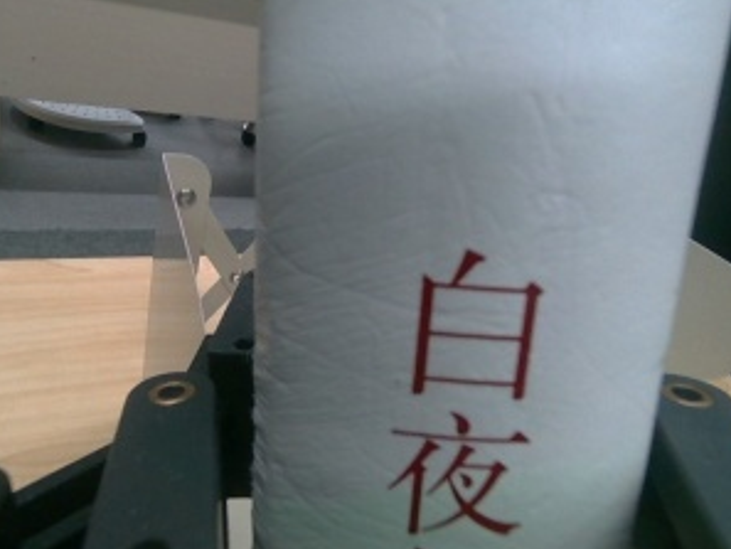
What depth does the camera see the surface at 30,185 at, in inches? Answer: 56.1 inches.
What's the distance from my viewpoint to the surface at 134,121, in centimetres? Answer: 170.4 centimetres.
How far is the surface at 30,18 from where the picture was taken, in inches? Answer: 43.2 inches.
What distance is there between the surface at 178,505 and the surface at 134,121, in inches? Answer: 74.0 inches.
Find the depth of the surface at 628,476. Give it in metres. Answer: 0.065 metres.
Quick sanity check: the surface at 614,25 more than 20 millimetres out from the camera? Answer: Yep.
